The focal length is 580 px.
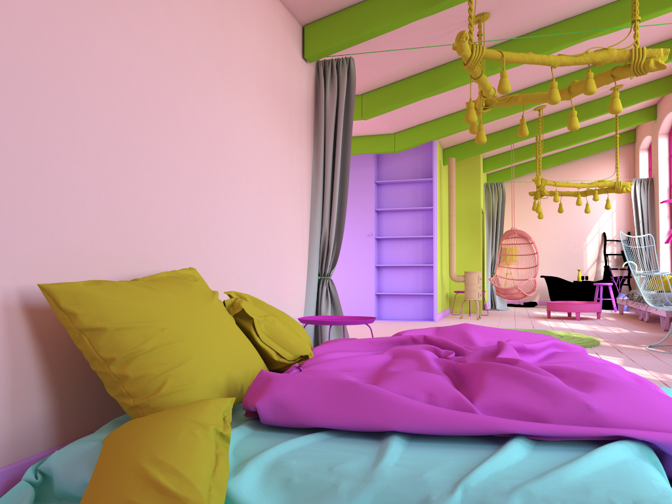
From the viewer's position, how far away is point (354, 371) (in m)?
2.51

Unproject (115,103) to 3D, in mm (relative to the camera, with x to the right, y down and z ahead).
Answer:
(-1006, -710, 2659)

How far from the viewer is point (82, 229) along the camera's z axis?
2.44 m

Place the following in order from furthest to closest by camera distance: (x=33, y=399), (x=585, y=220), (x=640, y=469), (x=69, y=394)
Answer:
(x=585, y=220), (x=69, y=394), (x=33, y=399), (x=640, y=469)

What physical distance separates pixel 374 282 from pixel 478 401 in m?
7.75

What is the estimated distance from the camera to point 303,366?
102 inches

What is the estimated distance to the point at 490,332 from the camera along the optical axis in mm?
3283

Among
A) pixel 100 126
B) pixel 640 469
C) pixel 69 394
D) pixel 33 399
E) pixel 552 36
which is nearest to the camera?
pixel 640 469

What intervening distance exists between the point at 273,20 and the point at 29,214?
2.89 meters

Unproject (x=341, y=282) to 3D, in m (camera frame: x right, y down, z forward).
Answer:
(0.09, 0.41, 9.91)

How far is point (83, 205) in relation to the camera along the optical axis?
8.04ft

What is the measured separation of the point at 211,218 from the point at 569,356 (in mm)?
2118

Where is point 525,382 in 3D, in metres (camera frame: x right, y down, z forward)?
(0.66, 0.43, 2.03)

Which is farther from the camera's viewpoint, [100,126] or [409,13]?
[409,13]

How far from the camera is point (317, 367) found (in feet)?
8.24

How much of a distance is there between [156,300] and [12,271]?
1.67ft

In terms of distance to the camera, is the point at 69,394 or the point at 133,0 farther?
the point at 133,0

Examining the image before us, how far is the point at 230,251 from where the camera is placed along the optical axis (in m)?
3.72

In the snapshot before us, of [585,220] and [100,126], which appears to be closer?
[100,126]

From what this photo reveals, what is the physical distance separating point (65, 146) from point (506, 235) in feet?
31.4

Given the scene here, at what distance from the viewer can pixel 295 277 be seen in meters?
4.84

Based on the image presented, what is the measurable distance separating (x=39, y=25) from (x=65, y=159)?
1.68 feet

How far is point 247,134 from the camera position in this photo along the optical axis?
397 cm
